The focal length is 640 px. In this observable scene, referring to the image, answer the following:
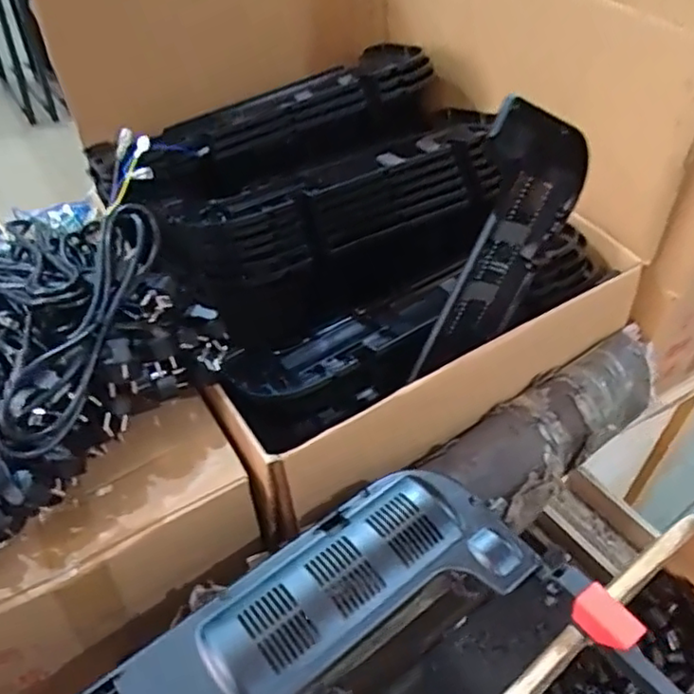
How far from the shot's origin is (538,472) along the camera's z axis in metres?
0.702

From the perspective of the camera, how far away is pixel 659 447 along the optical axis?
1.218 metres

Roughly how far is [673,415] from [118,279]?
3.281 ft

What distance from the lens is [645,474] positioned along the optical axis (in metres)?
1.260

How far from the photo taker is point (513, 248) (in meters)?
0.692

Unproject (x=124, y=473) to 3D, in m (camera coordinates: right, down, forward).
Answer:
(-0.223, 0.129, 0.655)

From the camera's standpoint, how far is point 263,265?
0.749 meters

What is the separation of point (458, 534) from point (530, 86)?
0.675 meters

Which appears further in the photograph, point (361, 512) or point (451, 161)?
point (451, 161)

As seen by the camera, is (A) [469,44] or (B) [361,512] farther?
(A) [469,44]

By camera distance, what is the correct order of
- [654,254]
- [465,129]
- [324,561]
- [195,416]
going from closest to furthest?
[324,561]
[195,416]
[654,254]
[465,129]

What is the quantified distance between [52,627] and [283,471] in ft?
0.834

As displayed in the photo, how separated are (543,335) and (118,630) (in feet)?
1.881

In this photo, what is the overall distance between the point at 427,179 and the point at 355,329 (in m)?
0.211

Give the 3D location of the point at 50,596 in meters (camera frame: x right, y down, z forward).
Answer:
(-0.262, 0.223, 0.574)

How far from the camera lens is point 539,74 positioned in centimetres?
92.3

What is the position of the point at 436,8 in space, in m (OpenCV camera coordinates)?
(0.128, -0.477, 0.929)

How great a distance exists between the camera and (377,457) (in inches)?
27.28

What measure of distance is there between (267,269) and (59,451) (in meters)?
0.296

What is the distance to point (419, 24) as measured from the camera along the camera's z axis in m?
0.961

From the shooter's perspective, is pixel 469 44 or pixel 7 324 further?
pixel 469 44

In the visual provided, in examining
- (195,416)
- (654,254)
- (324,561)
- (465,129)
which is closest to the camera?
(324,561)

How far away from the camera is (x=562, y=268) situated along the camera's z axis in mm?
794
